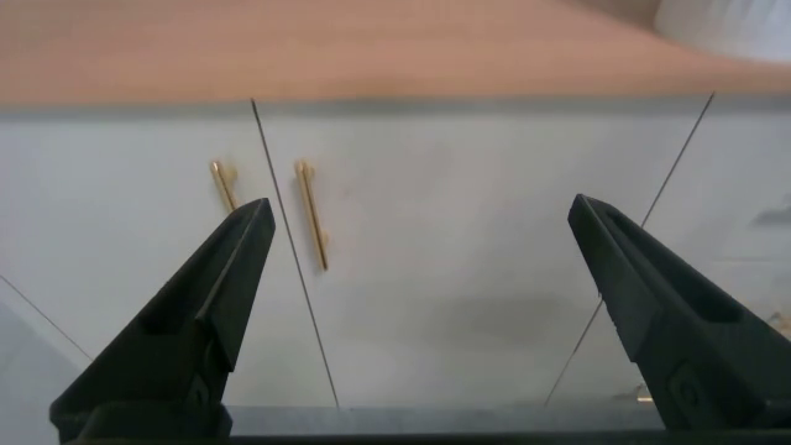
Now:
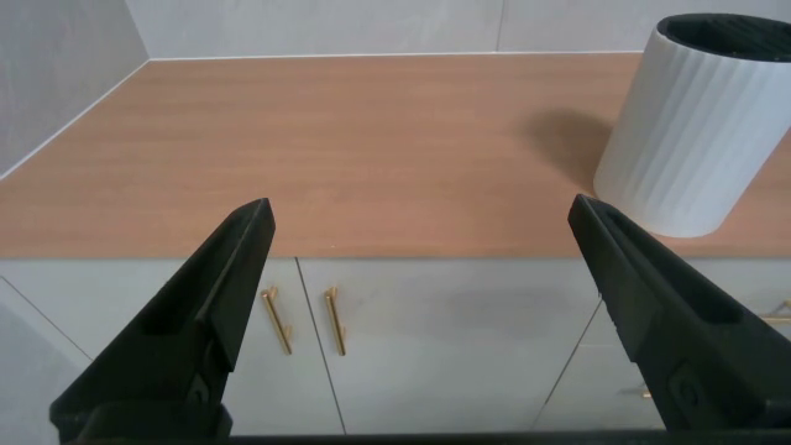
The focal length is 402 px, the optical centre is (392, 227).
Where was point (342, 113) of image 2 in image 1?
out of view
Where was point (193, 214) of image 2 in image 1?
[121, 66]
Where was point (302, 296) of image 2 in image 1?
[267, 180]
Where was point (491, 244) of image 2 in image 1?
[524, 79]
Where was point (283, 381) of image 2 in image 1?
[256, 331]
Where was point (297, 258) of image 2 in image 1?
[255, 108]
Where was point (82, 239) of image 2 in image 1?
out of view
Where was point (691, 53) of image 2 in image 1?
out of view
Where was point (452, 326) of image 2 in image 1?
[467, 237]
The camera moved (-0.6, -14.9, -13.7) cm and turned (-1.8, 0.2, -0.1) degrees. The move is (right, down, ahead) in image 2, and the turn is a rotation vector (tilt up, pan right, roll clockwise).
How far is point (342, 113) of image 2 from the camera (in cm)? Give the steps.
Same point in image 1: out of view, so can't triangulate
Estimated depth ≈ 70.2 cm
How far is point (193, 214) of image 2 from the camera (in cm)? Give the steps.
Same point in image 1: (121, 66)
Lens distortion: small
Without the rotation = (121, 66) rotated by (1.8, -0.2, 0.1) degrees = (116, 50)
Shift in y = 50 − 214 = -164 px
Pixels from centre = 50 − 227 = -177 px
Depth = (focal length × move down − pixels from centre × move ahead) / shift = (402 × (-14.9) − (-177) × (-13.7)) / (-164) = (-5989.8 − 2424.9) / (-164) = -8414.7 / (-164) = 51.3 cm
